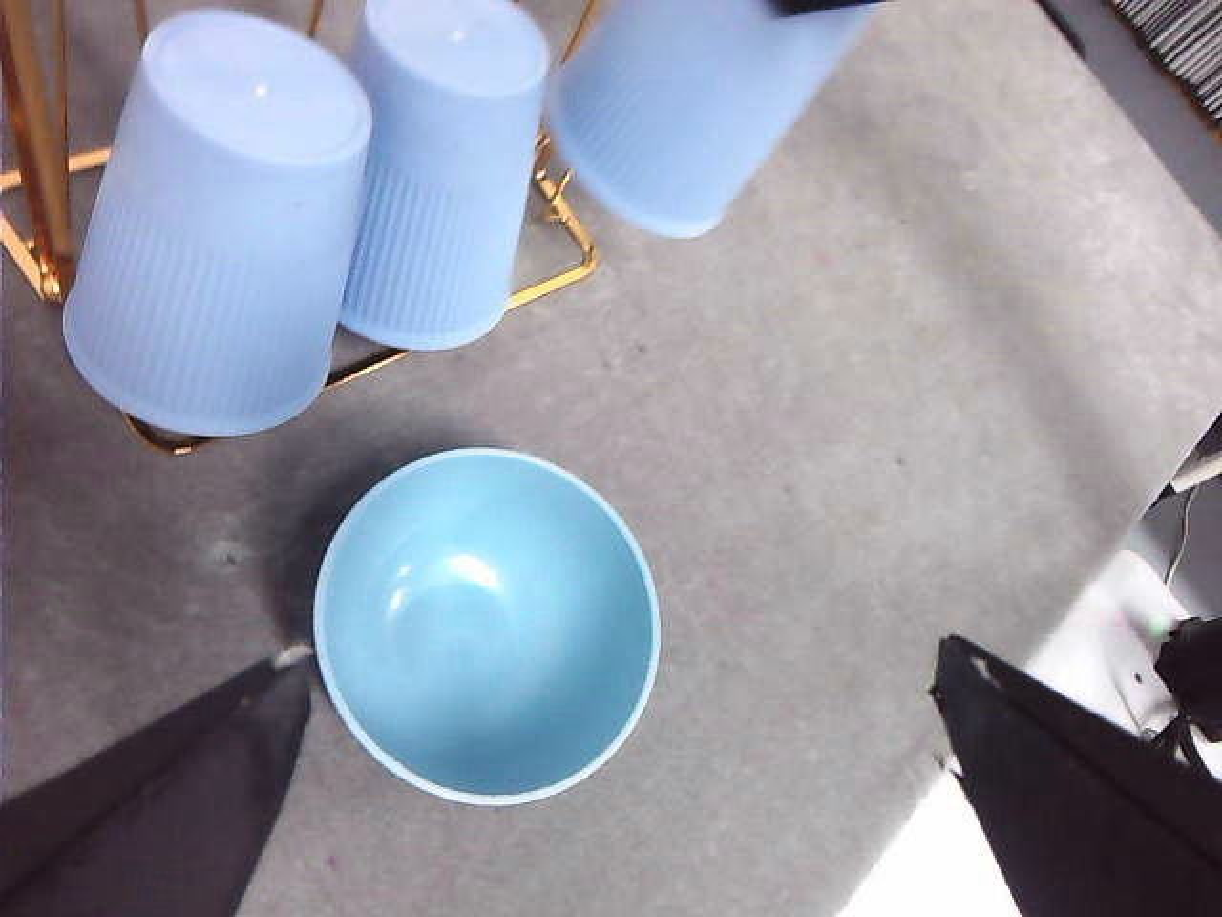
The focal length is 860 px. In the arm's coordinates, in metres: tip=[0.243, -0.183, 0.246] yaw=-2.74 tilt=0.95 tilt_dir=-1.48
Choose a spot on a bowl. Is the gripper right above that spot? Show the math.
Bowl: pixel (485, 621)
Spot straight below the gripper: (380, 847)
Offset right in the picture ~ 0.027 m
Offset up in the picture ~ 0.080 m
Picture right, in the arm's axes = (cos(yaw), sin(yaw)) = (cos(-2.74), sin(-2.74)) = (-0.920, -0.391)
Picture up, in the arm's axes = (-sin(yaw), cos(yaw)) = (0.391, -0.920)
Move = offset right * picture right + offset up * picture up = 0.027 * (-0.920, -0.391) + 0.080 * (0.391, -0.920) = (0.006, -0.084) m
Goal = tip + move = (0.243, -0.183) + (0.006, -0.084) = (0.249, -0.267) m
Length of the move = sqrt(0.006**2 + (-0.084)**2) = 0.084 m
Lined up (within 0.02 m)? 0.084 >= 0.02, so no
